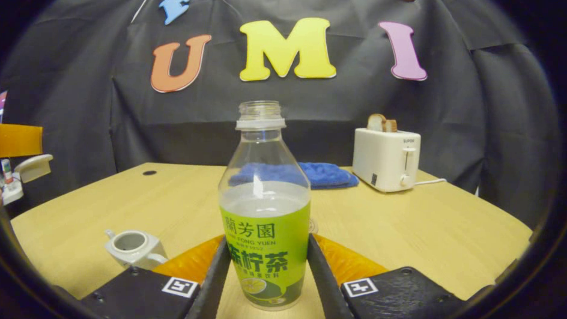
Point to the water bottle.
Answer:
(265,213)

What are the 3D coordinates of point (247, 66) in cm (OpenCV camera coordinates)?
(-13.1, -39.4, 63.3)

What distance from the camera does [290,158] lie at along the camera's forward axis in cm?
11.8

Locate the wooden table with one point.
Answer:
(426, 231)

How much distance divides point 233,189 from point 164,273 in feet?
0.230

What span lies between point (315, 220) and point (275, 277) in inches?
9.54

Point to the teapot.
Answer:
(134, 247)

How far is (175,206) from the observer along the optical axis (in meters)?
0.360

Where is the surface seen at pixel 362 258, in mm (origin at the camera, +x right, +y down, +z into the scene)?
(49, 68, 95)

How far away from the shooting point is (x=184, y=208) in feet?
1.163

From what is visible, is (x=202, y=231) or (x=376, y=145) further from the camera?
(x=376, y=145)

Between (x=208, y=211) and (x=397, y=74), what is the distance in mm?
763

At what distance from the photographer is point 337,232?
294mm

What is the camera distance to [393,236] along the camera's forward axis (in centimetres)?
25.9

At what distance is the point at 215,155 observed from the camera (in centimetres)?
70.7

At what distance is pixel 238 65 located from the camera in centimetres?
63.6

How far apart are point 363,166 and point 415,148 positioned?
17.6cm

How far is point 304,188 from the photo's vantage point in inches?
4.51

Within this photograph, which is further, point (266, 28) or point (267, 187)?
point (266, 28)

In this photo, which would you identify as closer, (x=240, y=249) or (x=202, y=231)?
(x=240, y=249)
